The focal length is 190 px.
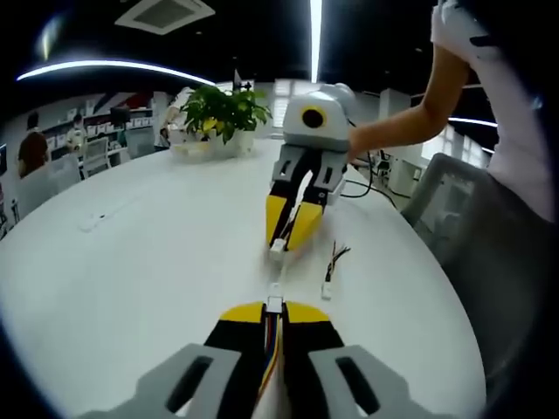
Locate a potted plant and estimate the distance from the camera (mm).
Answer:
[223, 112], 593 mm

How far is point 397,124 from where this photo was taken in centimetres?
25.8

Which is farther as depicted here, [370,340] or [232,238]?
[232,238]

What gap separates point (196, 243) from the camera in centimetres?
21.1

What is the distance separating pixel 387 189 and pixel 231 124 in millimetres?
3848

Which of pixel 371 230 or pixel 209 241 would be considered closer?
pixel 209 241

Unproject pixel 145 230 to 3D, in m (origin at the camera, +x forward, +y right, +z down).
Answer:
(0.221, -0.195, 0.023)

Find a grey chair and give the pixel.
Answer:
(445, 201)

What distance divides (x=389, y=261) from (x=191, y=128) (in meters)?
0.830

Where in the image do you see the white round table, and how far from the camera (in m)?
(131, 262), 0.159 m

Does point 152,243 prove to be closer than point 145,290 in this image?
No

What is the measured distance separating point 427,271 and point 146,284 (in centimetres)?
33.7

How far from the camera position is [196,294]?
14.3 cm

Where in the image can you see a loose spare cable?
(330, 271)

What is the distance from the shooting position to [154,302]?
12.3cm

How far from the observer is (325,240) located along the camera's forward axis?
0.778 feet

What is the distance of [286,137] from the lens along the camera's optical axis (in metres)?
0.208

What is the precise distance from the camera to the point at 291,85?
4609 mm

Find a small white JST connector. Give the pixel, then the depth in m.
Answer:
[274, 304], 0.114 m

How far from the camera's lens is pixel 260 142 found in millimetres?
1398

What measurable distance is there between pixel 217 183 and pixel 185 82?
6848mm

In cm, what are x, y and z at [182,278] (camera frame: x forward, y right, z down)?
(15.6, -9.4, 6.4)
